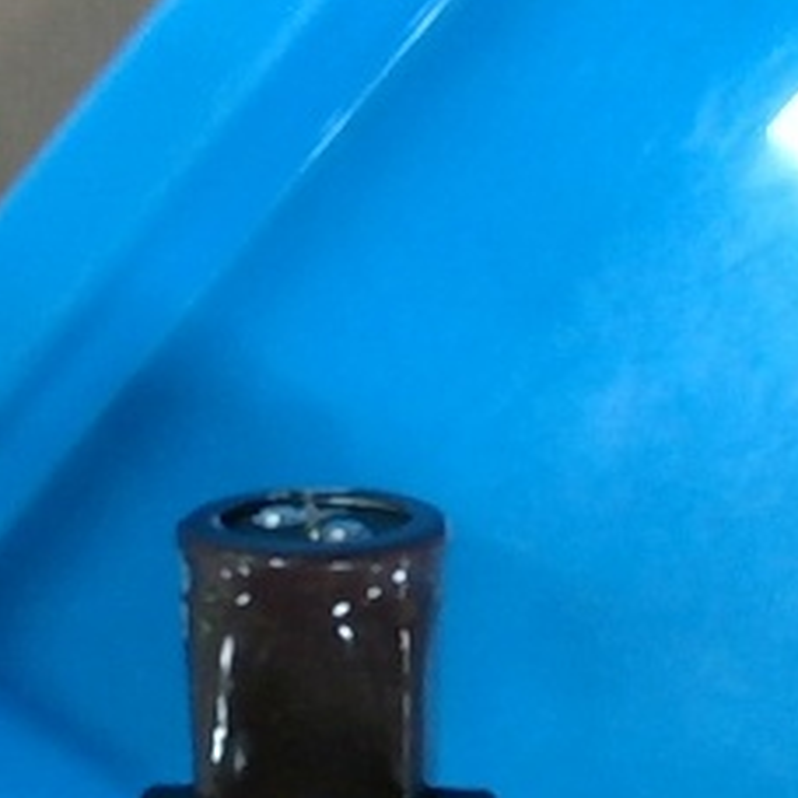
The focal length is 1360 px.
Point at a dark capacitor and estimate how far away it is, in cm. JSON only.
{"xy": [313, 582], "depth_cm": 13.0}
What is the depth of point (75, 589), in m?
0.186
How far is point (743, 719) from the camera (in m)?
0.193
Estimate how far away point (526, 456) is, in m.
0.182
